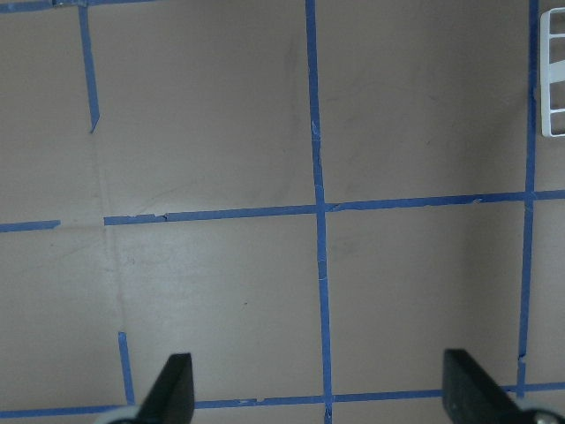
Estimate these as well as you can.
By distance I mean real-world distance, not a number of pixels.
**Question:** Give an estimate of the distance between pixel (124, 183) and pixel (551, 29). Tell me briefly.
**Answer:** Just about 0.496 meters.

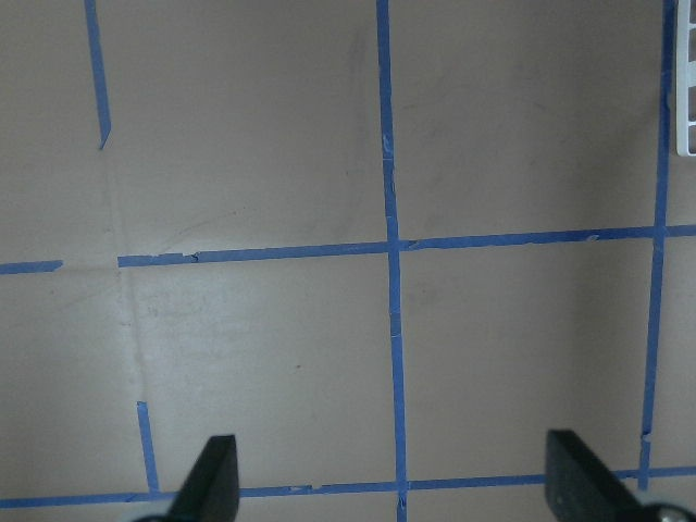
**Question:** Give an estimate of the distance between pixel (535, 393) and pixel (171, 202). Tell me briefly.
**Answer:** Just about 0.380 meters.

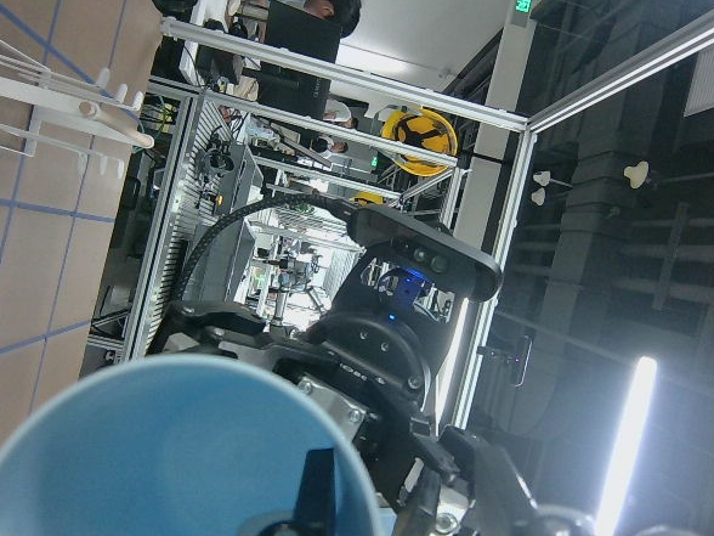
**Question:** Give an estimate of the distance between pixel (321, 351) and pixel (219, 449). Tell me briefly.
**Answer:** Just about 0.076 meters.

